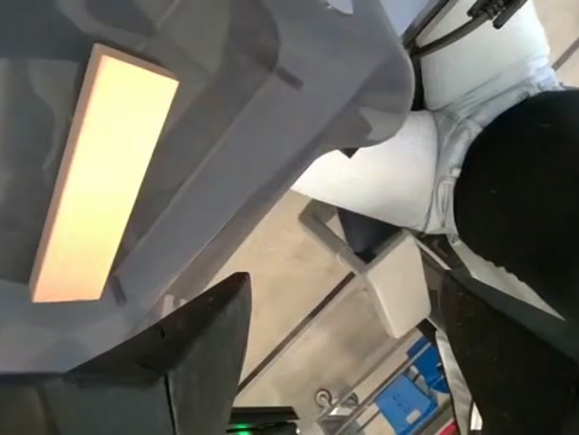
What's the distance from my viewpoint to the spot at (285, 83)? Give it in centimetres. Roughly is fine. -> 21 centimetres
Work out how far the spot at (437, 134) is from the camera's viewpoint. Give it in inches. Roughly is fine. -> 23 inches
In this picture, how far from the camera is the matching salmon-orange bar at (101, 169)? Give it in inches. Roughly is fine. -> 6 inches
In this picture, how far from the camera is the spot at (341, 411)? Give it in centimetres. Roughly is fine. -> 192 centimetres
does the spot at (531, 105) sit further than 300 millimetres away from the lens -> Yes
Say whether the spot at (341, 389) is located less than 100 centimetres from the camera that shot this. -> No
